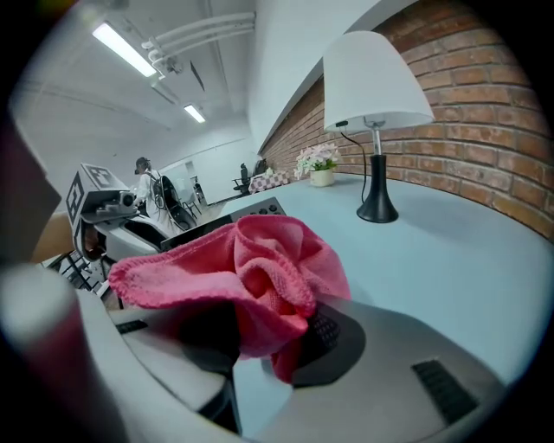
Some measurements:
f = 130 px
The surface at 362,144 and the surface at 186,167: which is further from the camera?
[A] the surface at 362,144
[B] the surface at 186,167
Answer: B
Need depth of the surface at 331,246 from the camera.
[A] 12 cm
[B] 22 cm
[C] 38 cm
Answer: B
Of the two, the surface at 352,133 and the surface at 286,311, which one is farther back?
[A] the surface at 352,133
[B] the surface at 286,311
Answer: A
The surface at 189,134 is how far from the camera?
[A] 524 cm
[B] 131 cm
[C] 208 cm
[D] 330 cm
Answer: D
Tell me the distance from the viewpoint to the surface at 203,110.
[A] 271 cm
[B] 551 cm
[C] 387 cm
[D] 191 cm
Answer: A
